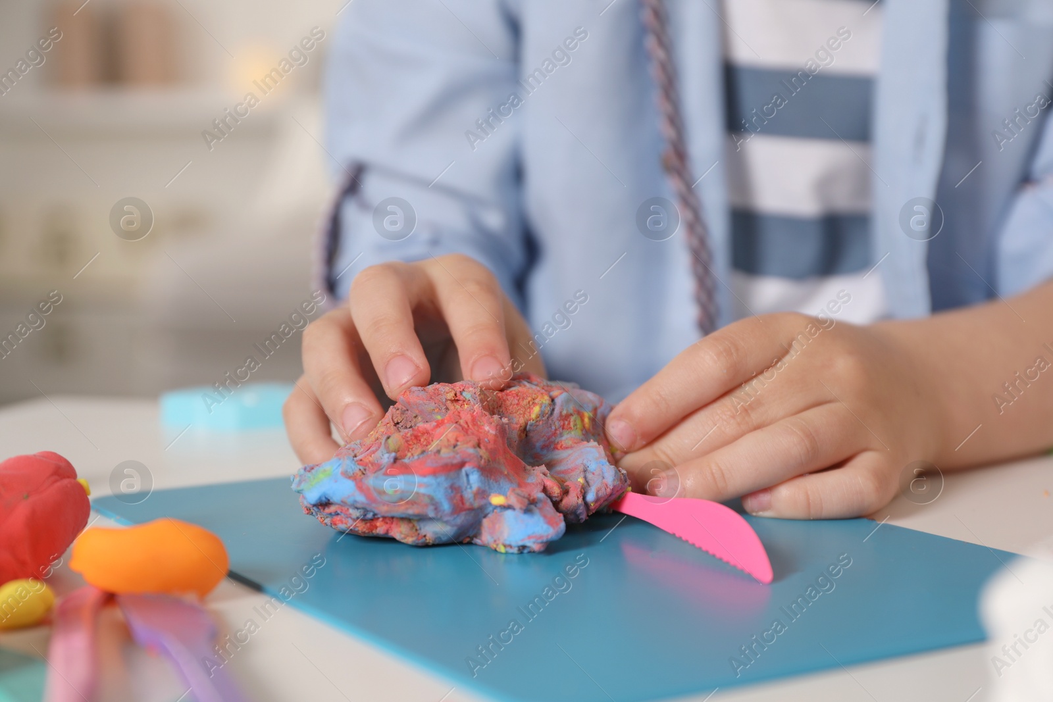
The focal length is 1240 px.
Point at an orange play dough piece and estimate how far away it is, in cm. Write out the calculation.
Pixel: (152, 558)
Endpoints: (72, 556), (228, 560)
Apparent span = √((228 - 72)² + (560 - 556)²) = 156 px
True span ≈ 4.9 cm
Distance from the camera = focal length · true span / apparent span = 1240 · 4.9 / 156 = 38.9 cm
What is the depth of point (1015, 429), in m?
0.595
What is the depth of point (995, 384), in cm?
59.7
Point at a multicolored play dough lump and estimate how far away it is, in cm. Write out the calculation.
Pixel: (473, 468)
Endpoints: (296, 491), (609, 449)
Apparent span = √((609 - 296)² + (491 - 449)²) = 316 px
True span ≈ 11.6 cm
Distance from the camera = focal length · true span / apparent span = 1240 · 11.6 / 316 = 45.5 cm
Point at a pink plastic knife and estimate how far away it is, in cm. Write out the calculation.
Pixel: (703, 528)
Endpoints: (626, 495), (771, 564)
Apparent span = √((771 - 626)² + (564 - 495)²) = 161 px
True span ≈ 5.7 cm
Distance from the camera = focal length · true span / apparent span = 1240 · 5.7 / 161 = 43.9 cm
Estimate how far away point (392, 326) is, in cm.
50.4
